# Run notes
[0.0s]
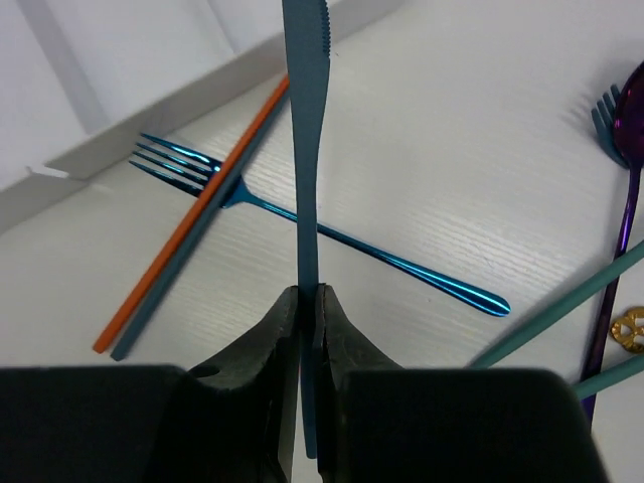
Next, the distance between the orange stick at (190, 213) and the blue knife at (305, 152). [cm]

About 11.1 centimeters.

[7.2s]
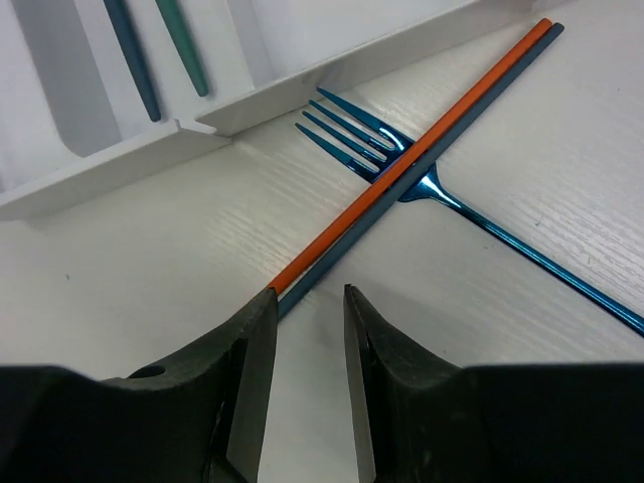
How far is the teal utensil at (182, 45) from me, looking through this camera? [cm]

About 16.9 centimeters.

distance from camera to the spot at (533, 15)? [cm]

About 14.3 centimeters.

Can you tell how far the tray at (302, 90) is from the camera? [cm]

About 14.4 centimeters.

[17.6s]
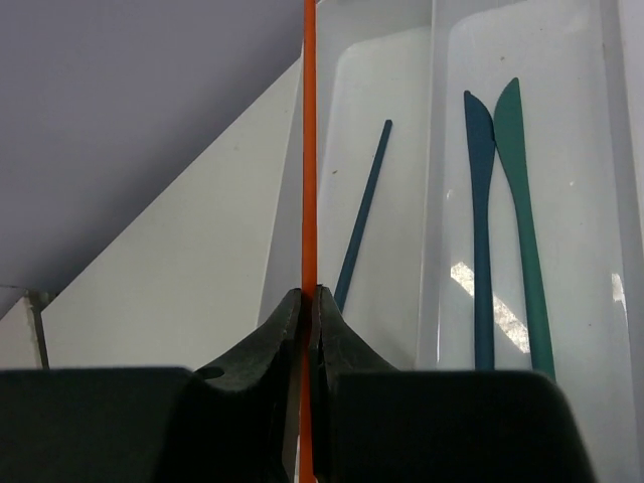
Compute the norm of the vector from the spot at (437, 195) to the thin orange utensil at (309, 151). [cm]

About 8.4 centimeters.

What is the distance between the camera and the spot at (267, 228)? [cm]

About 26.1 centimeters.

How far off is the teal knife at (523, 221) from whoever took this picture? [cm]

About 18.4 centimeters.

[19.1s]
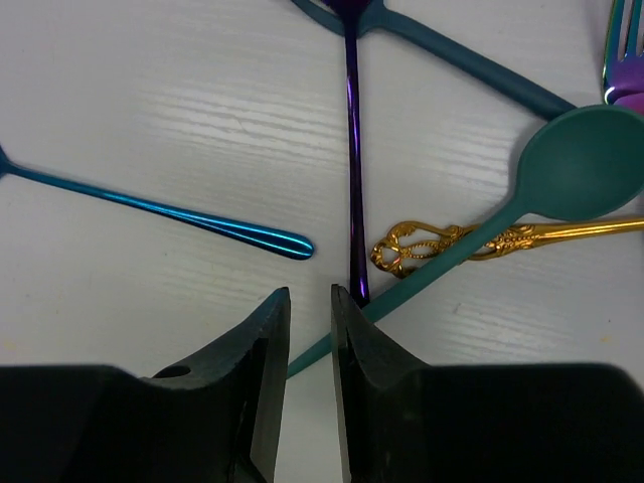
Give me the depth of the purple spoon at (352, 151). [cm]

About 16.7 centimeters.

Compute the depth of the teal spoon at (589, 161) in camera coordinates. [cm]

About 15.0 centimeters.

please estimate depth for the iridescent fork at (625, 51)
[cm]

About 14.5 centimeters.

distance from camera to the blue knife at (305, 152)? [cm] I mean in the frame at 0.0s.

About 12.8 centimeters.

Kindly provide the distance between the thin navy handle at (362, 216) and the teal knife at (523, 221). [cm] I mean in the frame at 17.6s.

About 8.2 centimeters.

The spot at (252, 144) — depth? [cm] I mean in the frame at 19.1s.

About 17.3 centimeters.

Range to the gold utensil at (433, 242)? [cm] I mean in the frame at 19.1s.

About 16.9 centimeters.

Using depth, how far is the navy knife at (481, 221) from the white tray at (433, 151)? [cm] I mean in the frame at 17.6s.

About 4.6 centimeters.

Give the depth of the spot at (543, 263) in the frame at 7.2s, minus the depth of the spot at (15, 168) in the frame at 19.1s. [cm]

-3.7 centimeters.

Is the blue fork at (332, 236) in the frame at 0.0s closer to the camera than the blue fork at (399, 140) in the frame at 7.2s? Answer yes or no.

No.

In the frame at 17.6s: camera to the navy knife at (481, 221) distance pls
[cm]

About 19.2 centimeters.

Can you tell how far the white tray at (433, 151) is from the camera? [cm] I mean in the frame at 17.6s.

About 21.0 centimeters.

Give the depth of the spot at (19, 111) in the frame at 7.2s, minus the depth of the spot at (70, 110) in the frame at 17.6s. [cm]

-7.4 centimeters.

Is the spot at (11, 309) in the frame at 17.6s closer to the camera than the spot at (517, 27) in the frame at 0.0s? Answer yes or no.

No.

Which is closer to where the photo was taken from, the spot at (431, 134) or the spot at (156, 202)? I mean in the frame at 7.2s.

The spot at (431, 134).

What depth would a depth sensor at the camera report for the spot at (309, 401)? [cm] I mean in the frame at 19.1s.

About 19.3 centimeters.

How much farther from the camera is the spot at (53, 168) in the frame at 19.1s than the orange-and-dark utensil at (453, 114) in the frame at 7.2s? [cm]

3.8 centimeters.

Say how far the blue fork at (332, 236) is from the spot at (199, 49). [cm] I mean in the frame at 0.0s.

About 12.5 centimeters.

